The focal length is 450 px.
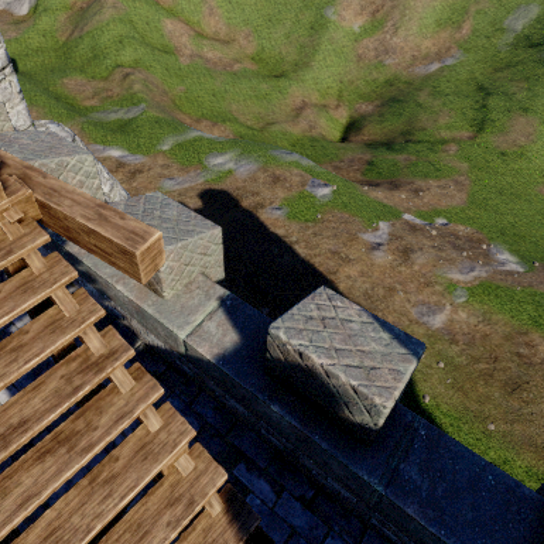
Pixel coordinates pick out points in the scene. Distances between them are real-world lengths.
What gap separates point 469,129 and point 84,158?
3667 centimetres

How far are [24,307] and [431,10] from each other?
53.2 meters

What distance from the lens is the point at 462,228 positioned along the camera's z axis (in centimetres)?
2873

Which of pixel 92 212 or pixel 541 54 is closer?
pixel 92 212

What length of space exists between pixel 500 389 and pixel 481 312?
3.79m

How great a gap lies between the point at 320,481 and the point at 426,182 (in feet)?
97.9

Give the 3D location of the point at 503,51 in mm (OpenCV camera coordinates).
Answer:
(21164, -20567, 42428)

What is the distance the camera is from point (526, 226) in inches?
1176

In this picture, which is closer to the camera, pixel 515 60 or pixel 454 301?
pixel 454 301

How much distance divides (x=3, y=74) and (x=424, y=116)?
117 ft

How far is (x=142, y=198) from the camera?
21.4 feet

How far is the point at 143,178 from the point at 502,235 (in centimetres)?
2198

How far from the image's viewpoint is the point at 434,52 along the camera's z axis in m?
44.3

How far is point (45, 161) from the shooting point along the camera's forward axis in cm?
676

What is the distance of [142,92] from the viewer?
3449 cm

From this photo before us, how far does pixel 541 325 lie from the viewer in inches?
862

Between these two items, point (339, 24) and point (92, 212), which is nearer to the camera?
point (92, 212)

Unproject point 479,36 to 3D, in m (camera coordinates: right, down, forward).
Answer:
(19.83, -22.96, 43.85)

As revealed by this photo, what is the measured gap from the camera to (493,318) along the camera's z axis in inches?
868

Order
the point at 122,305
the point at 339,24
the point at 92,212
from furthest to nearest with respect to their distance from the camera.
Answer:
the point at 339,24
the point at 122,305
the point at 92,212

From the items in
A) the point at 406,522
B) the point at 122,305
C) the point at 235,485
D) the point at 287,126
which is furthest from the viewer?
the point at 287,126

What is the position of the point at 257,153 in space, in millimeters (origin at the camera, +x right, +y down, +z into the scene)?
(-1026, -8025, 29552)

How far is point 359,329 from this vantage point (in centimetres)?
530
